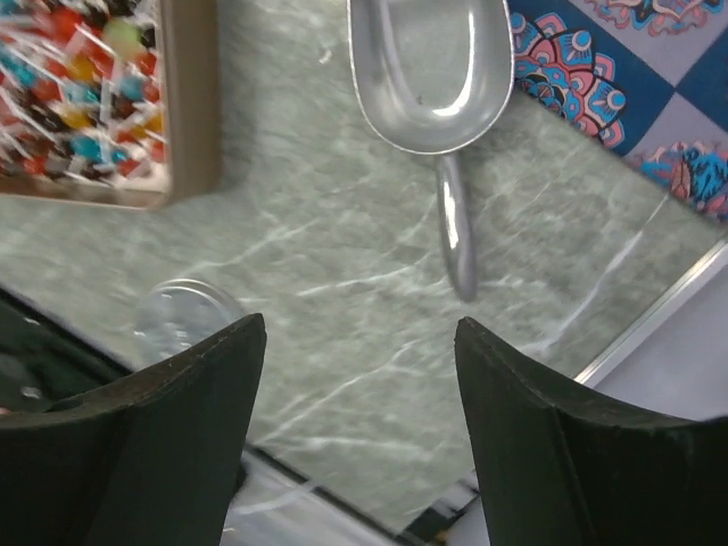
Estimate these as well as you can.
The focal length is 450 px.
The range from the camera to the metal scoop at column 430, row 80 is 10.3 inches.
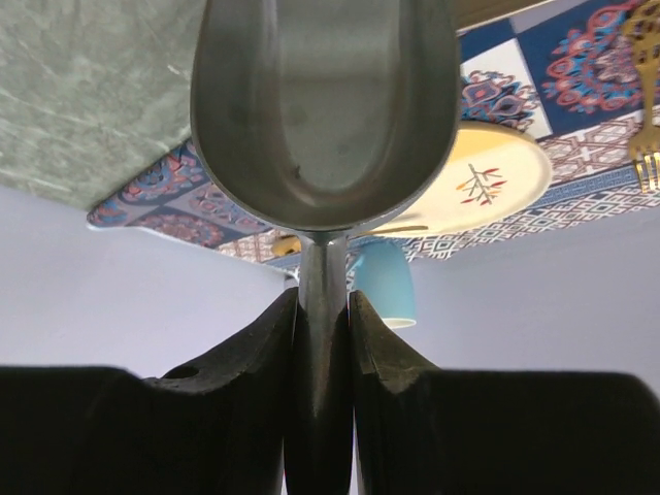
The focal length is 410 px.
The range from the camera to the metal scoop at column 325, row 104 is 6.1 inches.
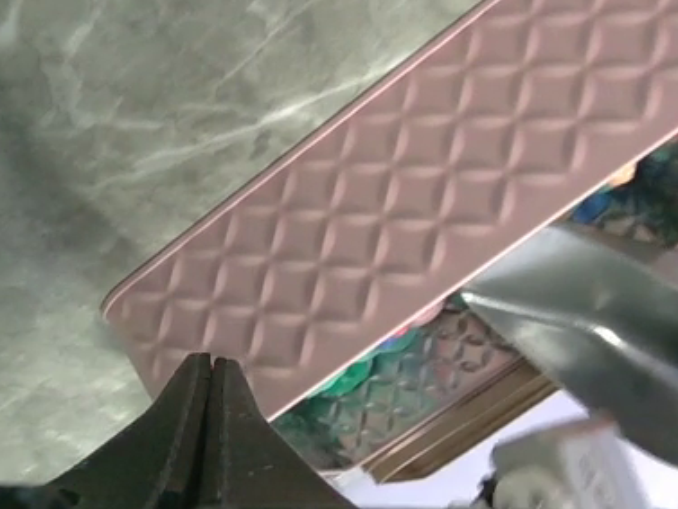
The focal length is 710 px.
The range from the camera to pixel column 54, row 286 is 6.2 inches.
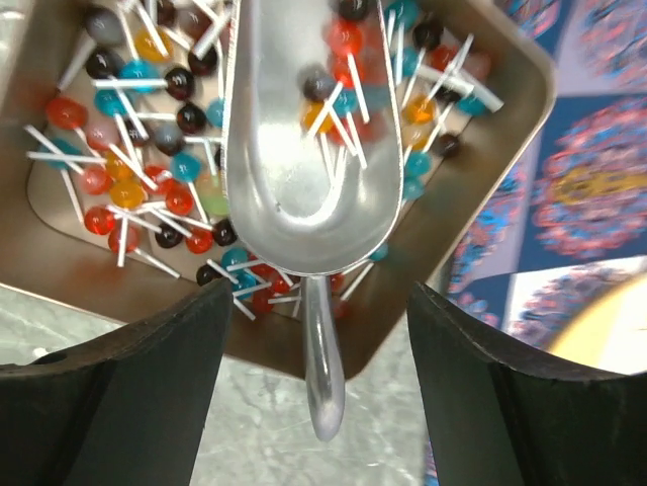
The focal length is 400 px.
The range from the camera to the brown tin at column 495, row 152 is 7.3 inches.
